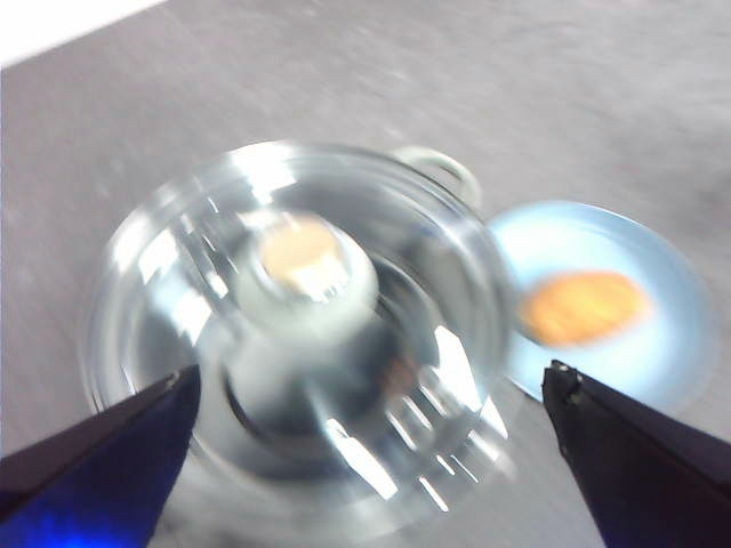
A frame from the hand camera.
Figure out whether the potato lies left or right of the hand.
right
How should I move, left or right, to get my gripper in line with the lid?
left
Robot self-check: advance 10 cm in gripper direction; still short of the lid? True or false?
true
fingertips to the potato, forward component along the approach axis only? In centimeters, please. Digits only.
26.4
